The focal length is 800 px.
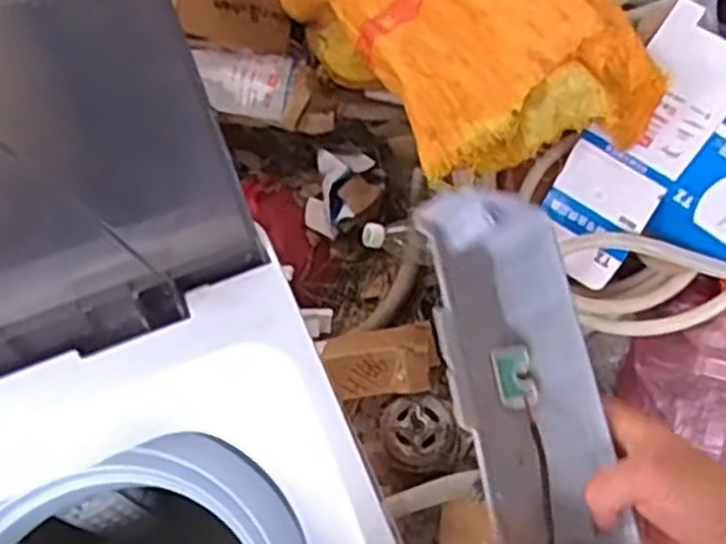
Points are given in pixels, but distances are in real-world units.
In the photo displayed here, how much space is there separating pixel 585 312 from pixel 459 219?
66.8 centimetres

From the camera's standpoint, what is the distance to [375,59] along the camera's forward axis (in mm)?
1155

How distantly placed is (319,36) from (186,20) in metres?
0.22

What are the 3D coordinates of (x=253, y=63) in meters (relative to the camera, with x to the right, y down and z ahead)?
(-0.187, -0.355, 1.378)

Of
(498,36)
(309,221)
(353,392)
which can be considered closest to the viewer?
(498,36)

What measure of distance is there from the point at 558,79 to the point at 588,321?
34.1 cm

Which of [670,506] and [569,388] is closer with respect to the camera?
[670,506]

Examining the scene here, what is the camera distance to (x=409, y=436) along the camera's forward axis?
1157 millimetres

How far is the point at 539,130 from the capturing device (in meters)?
1.06

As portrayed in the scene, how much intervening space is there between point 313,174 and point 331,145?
0.06 metres

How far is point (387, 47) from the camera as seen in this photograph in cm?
113.0

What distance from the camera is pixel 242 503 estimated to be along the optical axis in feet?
1.95

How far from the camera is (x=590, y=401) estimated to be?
50.4 centimetres

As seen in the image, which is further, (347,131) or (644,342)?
(347,131)

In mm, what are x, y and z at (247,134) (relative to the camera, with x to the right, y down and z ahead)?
(-205, -243, 1424)

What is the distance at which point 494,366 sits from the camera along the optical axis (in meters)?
0.52

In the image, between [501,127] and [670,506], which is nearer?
[670,506]

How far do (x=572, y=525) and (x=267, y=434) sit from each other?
219mm

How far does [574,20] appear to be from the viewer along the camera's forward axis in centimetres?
98.8

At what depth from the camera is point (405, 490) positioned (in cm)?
115.7

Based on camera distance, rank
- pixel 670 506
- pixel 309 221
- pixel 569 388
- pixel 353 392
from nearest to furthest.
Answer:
pixel 670 506 → pixel 569 388 → pixel 353 392 → pixel 309 221

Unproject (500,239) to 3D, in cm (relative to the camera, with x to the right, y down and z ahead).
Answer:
(9.2, -2.2, 54.1)

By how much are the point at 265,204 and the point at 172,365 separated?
0.82m
